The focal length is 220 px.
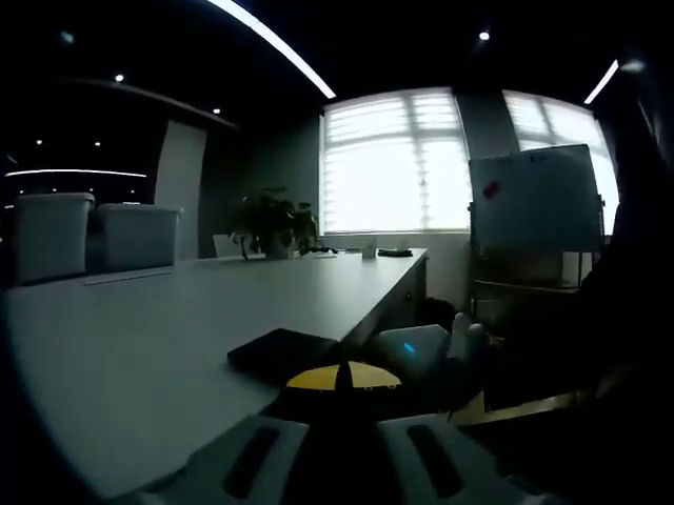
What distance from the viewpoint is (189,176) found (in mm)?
2414

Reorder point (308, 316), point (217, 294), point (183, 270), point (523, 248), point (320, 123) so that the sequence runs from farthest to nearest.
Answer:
point (320, 123), point (523, 248), point (183, 270), point (217, 294), point (308, 316)

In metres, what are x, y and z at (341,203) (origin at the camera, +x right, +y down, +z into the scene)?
(-0.016, -0.562, 2.320)

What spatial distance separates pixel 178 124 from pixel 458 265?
3841 millimetres

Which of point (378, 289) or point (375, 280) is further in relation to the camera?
point (375, 280)

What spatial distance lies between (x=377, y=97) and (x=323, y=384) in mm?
2721

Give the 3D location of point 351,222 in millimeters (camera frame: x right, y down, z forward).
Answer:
(82, -352, 2290)

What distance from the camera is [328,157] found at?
7.728 ft

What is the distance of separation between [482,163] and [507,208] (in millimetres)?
334

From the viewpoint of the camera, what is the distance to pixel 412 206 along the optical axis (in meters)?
2.020

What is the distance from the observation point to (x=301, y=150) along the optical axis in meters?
2.404

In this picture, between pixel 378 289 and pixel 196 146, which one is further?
pixel 196 146

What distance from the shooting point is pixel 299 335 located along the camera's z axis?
0.477ft

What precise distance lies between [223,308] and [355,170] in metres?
2.249

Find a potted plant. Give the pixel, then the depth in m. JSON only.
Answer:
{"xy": [276, 223], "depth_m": 0.877}

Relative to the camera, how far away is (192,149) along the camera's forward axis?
236.5cm

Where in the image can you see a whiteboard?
(535, 200)

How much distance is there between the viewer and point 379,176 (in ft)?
6.992

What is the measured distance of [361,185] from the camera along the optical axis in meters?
2.217
